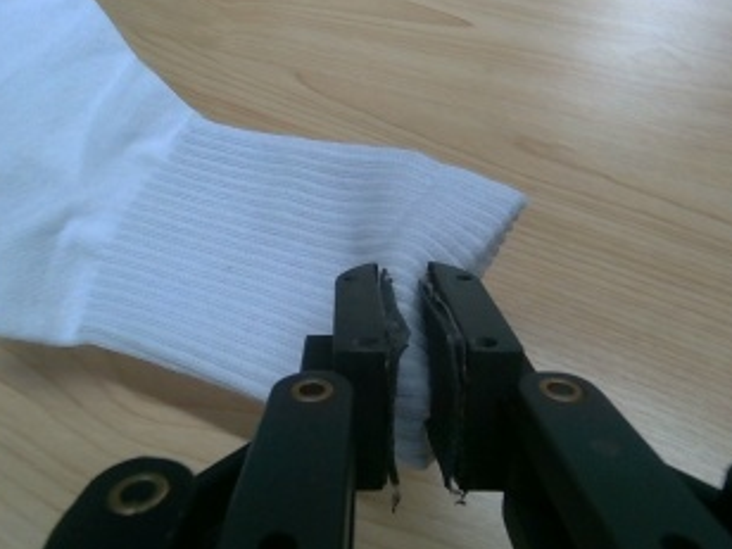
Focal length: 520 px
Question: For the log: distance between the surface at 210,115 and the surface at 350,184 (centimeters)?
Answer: It's about 10.8 centimeters.

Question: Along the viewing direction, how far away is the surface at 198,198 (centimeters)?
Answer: About 14.1 centimeters.

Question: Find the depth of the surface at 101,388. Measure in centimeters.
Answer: 15.5 centimeters or so.

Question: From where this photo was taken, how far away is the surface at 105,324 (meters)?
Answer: 0.123 meters from the camera.

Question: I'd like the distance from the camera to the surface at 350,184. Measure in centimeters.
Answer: It's about 12.0 centimeters away.

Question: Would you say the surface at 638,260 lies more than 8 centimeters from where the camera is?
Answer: yes

